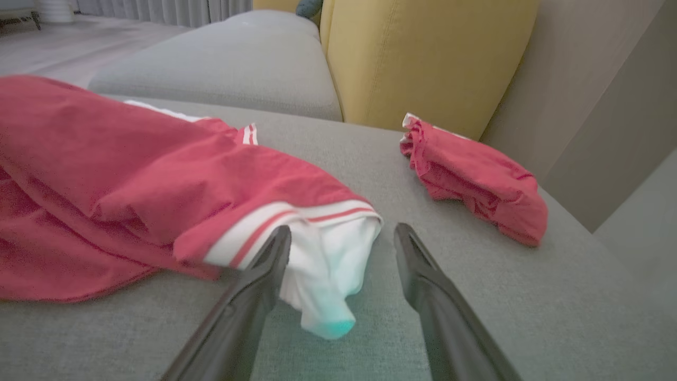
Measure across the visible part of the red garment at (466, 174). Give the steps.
Actual size ~ 18.8 cm
Edges: (400, 142), (547, 215)
Size in the image = sqrt((547 - 400)**2 + (215 - 142)**2) = 164 px
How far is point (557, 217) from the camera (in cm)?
31.3
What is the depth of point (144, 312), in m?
0.146
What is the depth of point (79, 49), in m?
1.753
